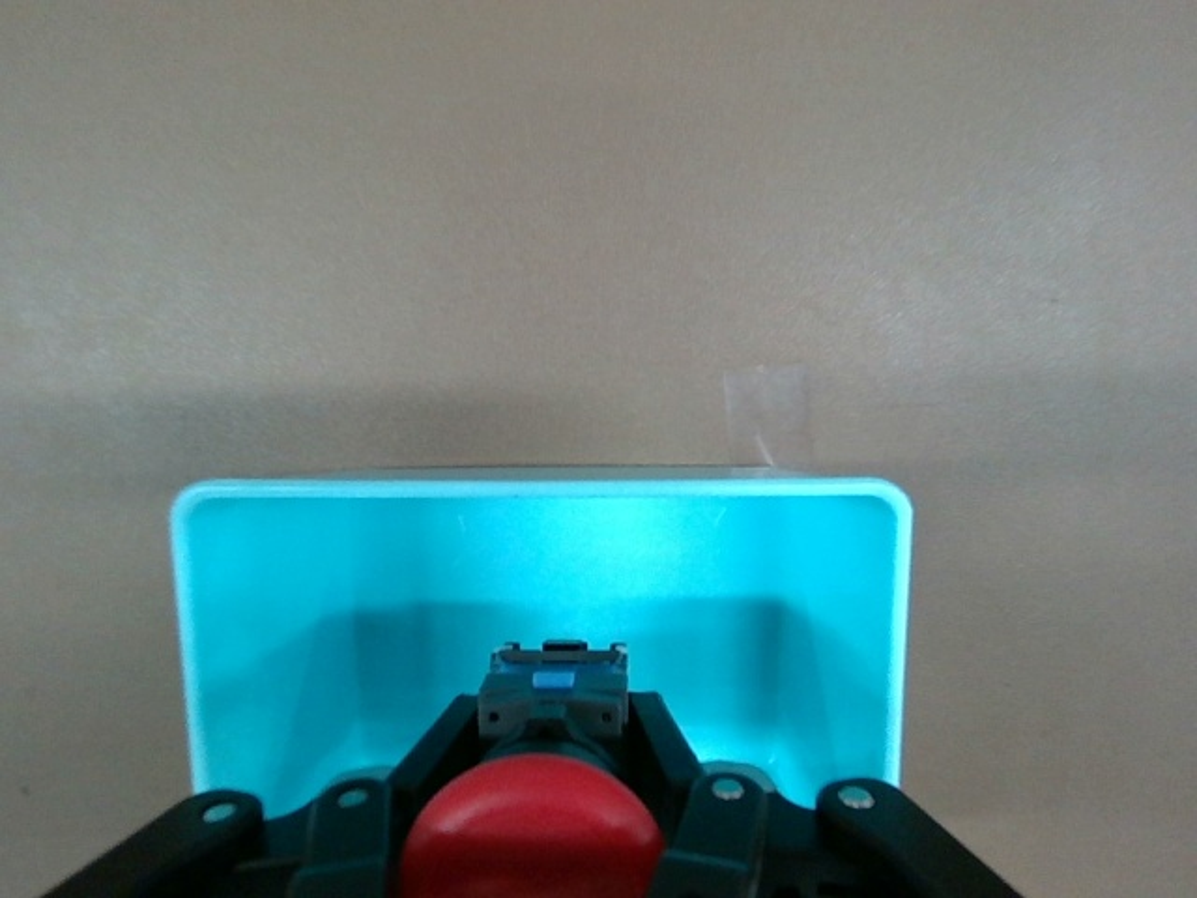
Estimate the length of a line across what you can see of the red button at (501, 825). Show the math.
Actual size ≈ 3.4 cm
Edges: (414, 825), (655, 825)
Apparent size = 655 - 414 = 241 px
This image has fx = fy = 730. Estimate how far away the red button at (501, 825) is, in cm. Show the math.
Distance = focal length × actual size / apparent size = 730 × 3.4 / 241 = 10.3 cm
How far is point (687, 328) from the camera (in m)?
0.203
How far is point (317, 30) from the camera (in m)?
0.194
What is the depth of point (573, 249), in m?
0.200
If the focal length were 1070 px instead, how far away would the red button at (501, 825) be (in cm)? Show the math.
Distance = focal length × actual size / apparent size = 1070 × 3.4 / 241 = 15.1 cm
